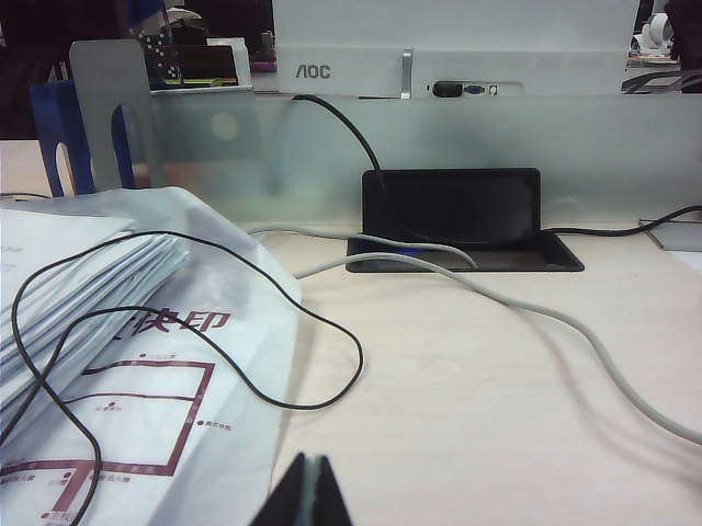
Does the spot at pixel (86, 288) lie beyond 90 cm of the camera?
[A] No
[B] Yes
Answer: A
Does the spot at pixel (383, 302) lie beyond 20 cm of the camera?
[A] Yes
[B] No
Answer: A
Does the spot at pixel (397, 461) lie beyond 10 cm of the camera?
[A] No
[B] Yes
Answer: B
